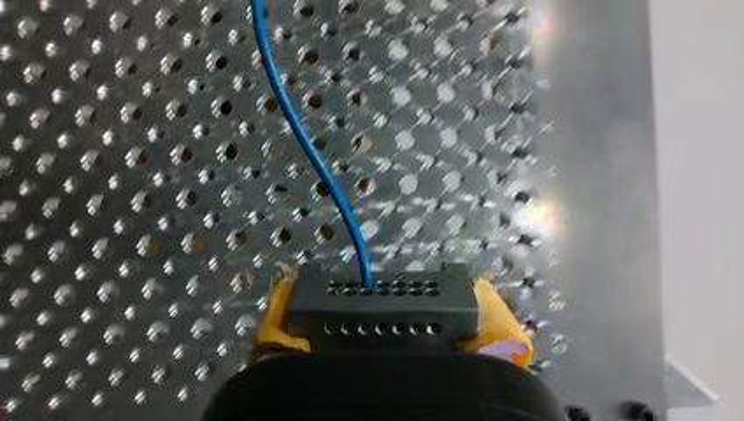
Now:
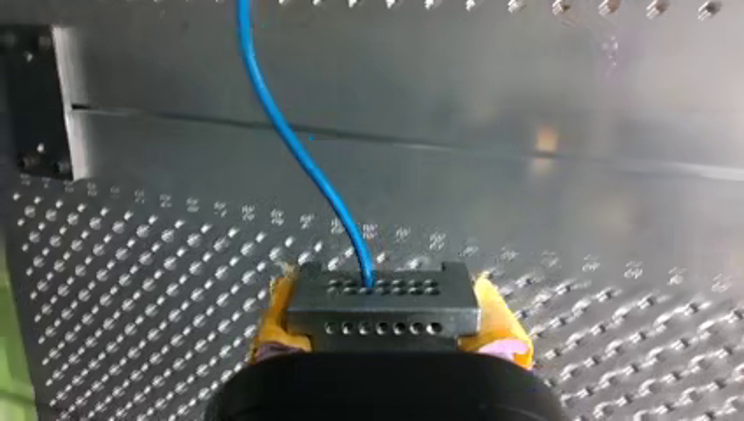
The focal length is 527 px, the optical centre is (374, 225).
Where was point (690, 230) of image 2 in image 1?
out of view
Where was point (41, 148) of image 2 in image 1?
out of view
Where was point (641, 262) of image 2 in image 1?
out of view
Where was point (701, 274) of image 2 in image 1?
out of view
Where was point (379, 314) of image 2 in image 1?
moved
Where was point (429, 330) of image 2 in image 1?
moved
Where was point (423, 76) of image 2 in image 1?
out of view
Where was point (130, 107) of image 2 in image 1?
out of view
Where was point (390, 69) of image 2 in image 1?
out of view
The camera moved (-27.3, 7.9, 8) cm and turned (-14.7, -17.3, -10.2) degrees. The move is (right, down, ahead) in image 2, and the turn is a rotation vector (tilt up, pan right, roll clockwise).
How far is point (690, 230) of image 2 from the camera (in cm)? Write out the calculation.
In image 1: out of view, so can't triangulate
Estimated depth: about 25.3 cm
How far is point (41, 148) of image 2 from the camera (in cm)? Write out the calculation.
In image 1: out of view, so can't triangulate
Estimated depth: about 35.9 cm
